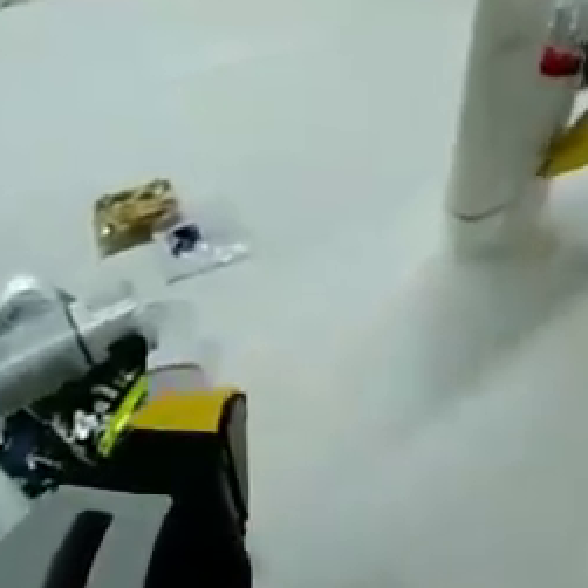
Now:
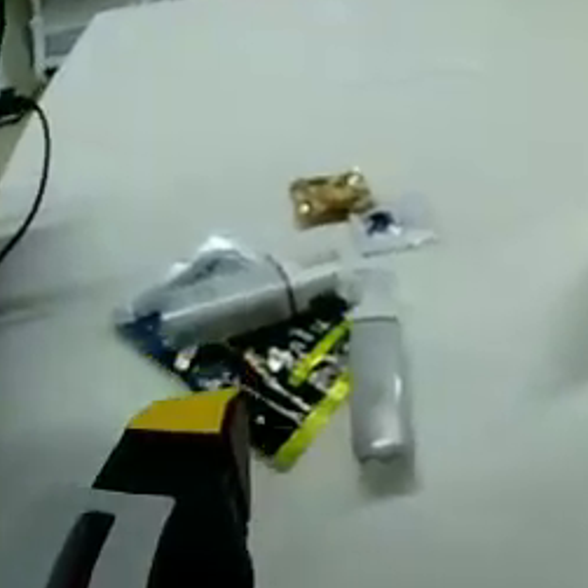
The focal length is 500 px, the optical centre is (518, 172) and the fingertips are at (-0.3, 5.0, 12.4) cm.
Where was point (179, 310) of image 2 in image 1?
out of view
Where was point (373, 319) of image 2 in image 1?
[169, 367]
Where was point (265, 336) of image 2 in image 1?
[69, 397]
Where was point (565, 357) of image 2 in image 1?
[410, 386]
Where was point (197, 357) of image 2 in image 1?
[8, 429]
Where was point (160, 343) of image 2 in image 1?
out of view
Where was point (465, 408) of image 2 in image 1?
[296, 465]
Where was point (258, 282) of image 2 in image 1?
[49, 333]
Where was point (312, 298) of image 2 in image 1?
[110, 345]
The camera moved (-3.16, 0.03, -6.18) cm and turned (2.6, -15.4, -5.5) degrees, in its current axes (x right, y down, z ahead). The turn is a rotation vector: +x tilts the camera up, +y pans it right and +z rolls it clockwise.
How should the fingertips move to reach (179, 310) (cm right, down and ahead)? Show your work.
Same point in image 1: out of view, so can't triangulate
Depth ≈ 22.5 cm
Right of the camera ≈ -19.0 cm
Down from the camera ≈ 7.7 cm
Offset = (right, down, depth) - fingertips = (-19.0, 7.7, 22.5) - (-0.3, 5.0, 12.4) = (-18.7, 2.7, 10.1) cm
Between the fingers? no
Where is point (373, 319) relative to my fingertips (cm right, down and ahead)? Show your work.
Same point in image 1: (169, 367)
Lens distortion: too large to triangulate
Depth ≈ 25.8 cm
Right of the camera ≈ -8.0 cm
Down from the camera ≈ 8.1 cm
Offset = (right, down, depth) - fingertips = (-8.0, 8.1, 25.8) - (-0.3, 5.0, 12.4) = (-7.7, 3.1, 13.4) cm
Between the fingers? no
